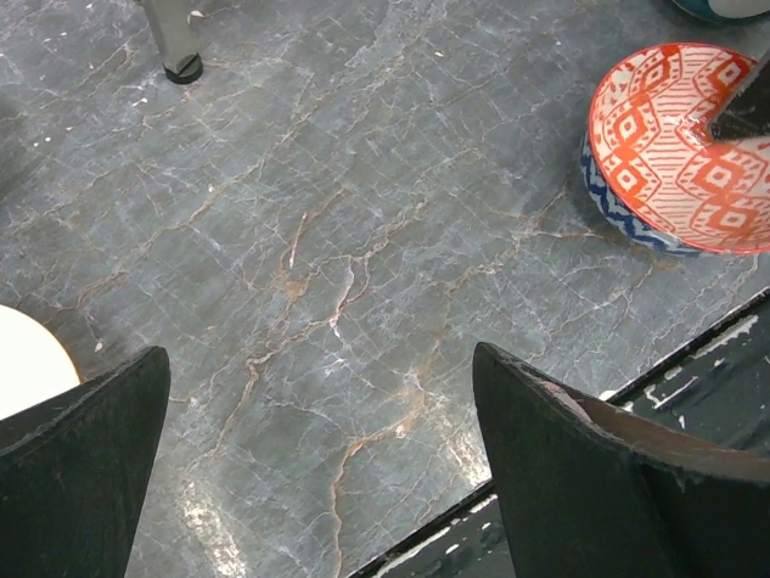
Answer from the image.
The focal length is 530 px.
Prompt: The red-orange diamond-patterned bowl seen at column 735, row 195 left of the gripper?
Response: no

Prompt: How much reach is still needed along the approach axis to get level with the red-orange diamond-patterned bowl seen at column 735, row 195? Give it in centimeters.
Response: ~14.0 cm

